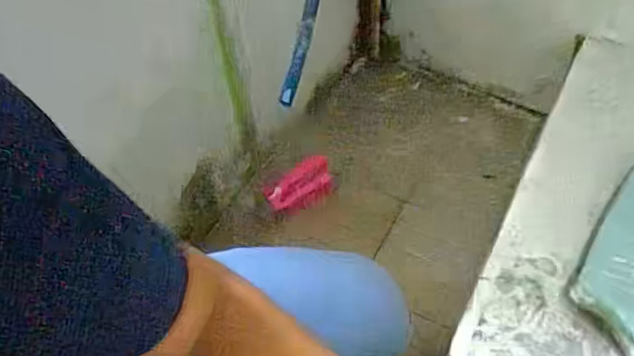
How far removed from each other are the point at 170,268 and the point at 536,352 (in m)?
0.425

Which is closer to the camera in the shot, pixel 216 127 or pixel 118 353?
pixel 118 353

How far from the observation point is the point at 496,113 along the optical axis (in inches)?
42.55

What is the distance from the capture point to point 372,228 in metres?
0.939

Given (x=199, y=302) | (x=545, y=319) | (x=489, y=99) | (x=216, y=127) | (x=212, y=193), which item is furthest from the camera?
(x=489, y=99)

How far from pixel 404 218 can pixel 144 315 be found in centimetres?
66.8

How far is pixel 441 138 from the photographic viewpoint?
1.059 metres

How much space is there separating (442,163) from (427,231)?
165 mm

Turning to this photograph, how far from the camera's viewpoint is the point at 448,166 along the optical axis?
3.321 ft

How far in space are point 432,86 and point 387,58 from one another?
121mm

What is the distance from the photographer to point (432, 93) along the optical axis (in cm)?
112.7

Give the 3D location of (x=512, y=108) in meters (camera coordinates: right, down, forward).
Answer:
(0.403, -0.144, 1.077)

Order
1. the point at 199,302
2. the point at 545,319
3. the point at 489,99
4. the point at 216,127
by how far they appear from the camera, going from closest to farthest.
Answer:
the point at 199,302
the point at 545,319
the point at 216,127
the point at 489,99

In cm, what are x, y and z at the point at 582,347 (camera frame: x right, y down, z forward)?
(28.2, 18.0, 55.2)

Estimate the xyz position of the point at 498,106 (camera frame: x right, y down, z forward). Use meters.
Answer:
(0.377, -0.149, 1.087)

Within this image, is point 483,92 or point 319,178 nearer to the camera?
point 319,178

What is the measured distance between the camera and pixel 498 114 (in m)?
1.077

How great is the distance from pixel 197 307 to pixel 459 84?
944 millimetres

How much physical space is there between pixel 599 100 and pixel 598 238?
294 millimetres

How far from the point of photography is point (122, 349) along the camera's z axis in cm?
32.9

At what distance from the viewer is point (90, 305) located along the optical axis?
12.50 inches

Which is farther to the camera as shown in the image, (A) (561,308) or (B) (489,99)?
(B) (489,99)

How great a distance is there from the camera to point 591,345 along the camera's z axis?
21.75 inches
